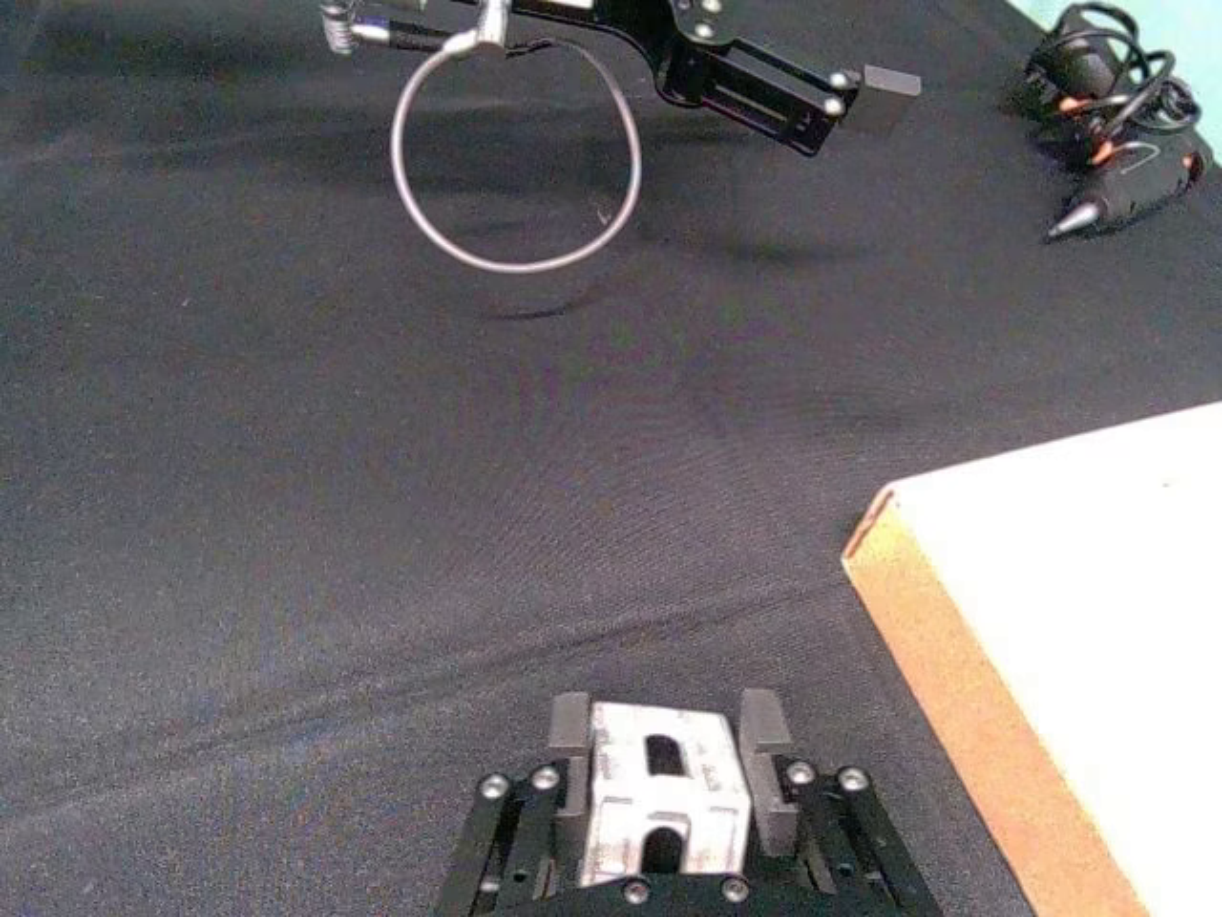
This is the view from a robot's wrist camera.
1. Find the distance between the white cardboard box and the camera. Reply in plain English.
I'd estimate 227 mm.
